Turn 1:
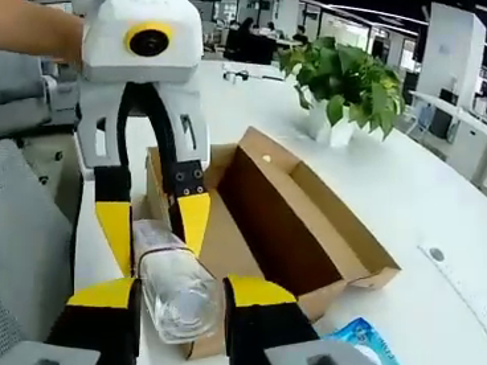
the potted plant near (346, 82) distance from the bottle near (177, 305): 67 centimeters
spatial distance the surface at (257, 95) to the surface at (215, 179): 71 centimeters
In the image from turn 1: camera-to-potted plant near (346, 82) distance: 64 centimeters
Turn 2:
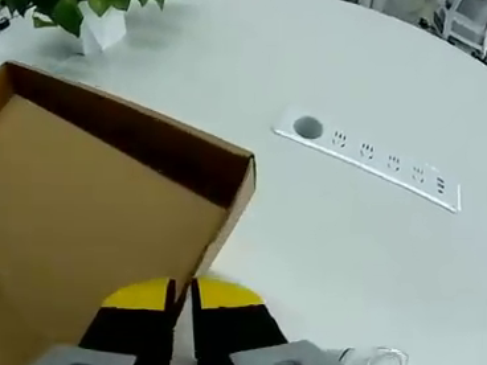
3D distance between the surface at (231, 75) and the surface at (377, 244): 32 centimeters
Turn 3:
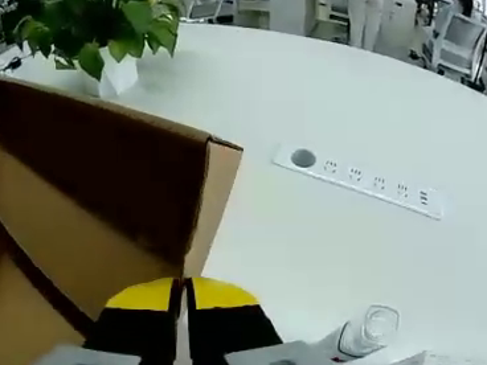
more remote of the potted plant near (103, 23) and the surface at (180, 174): The potted plant near (103, 23)
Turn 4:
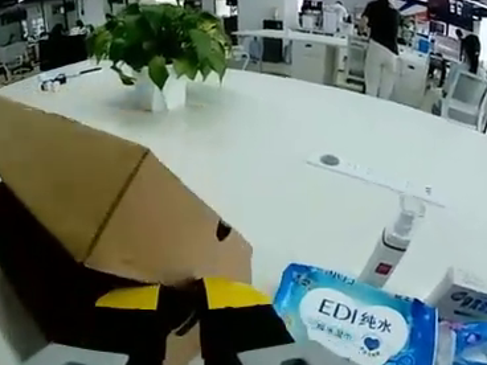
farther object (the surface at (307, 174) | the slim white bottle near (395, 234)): The surface at (307, 174)
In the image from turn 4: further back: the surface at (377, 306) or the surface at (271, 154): The surface at (271, 154)
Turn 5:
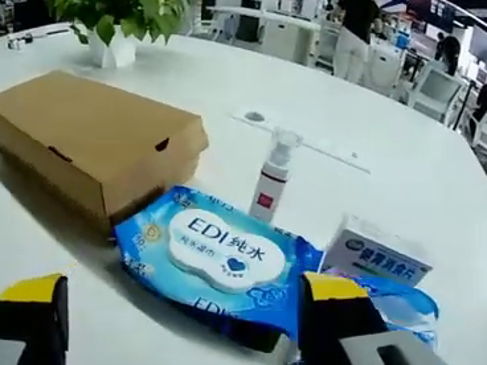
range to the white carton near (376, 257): 25 centimeters
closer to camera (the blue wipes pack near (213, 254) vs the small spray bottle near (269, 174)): The blue wipes pack
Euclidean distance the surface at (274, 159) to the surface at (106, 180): 15 centimeters
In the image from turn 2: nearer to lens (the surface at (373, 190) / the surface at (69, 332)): The surface at (69, 332)
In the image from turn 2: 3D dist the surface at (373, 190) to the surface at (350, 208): 5 centimeters
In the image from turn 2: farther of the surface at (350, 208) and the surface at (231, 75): The surface at (231, 75)
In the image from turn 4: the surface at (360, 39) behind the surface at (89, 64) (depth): 105 centimeters
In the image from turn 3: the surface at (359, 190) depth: 39 centimeters
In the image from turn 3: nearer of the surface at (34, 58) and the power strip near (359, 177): The power strip near (359, 177)
